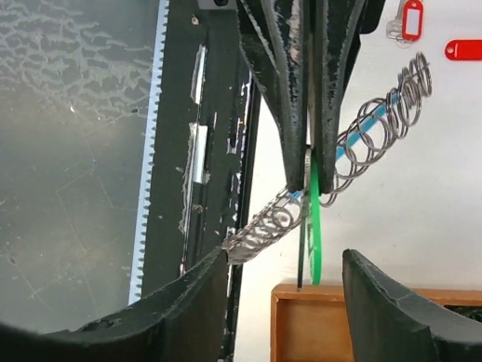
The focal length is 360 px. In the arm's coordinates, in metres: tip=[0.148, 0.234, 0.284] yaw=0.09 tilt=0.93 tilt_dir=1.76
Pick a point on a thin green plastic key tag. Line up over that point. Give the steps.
Thin green plastic key tag: pixel (314, 219)
Spot straight below the gripper: (316, 238)
Offset right in the picture: about 0.013 m
Offset up in the picture: about 0.014 m
Picture right, in the arm's axes = (cos(yaw), sin(yaw)) = (cos(0.09), sin(0.09)) = (0.996, 0.090)
Picture up, in the arm's axes = (-sin(yaw), cos(yaw)) = (-0.090, 0.996)
Move = offset right * picture right + offset up * picture up = 0.013 * (0.996, 0.090) + 0.014 * (-0.090, 0.996) = (0.012, 0.015) m
Goal = tip + move = (0.148, 0.234) + (0.012, 0.015) = (0.160, 0.249) m
Distance to move = sqrt(0.012^2 + 0.015^2) = 0.019 m
Already lined up (within 0.02 m)? 0.019 < 0.02, so yes
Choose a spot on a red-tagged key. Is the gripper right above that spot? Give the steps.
Red-tagged key: pixel (461, 48)
Spot straight below the gripper: (316, 238)
Offset right in the picture: about 0.162 m
Offset up in the picture: about 0.211 m
Picture right, in the arm's axes = (cos(yaw), sin(yaw)) = (cos(0.09), sin(0.09)) = (0.996, 0.090)
Picture up, in the arm's axes = (-sin(yaw), cos(yaw)) = (-0.090, 0.996)
Move = offset right * picture right + offset up * picture up = 0.162 * (0.996, 0.090) + 0.211 * (-0.090, 0.996) = (0.142, 0.225) m
Goal = tip + move = (0.148, 0.234) + (0.142, 0.225) = (0.290, 0.459) m
Distance to move = sqrt(0.142^2 + 0.225^2) = 0.266 m
Lined up (within 0.02 m)? 0.266 >= 0.02, so no
